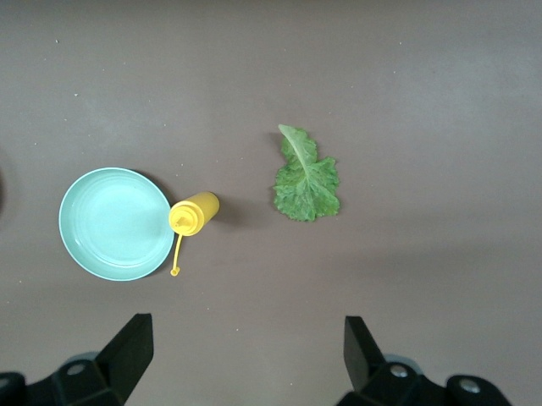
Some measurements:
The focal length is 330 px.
After rotating the image 180 degrees, does the green lettuce leaf appear to the left of the yellow squeeze bottle at column 190, row 213? -> Yes
A pointer held at the green lettuce leaf should indicate the yellow squeeze bottle at column 190, row 213. Which way in the image does it aim horizontally, right or left? -> Left
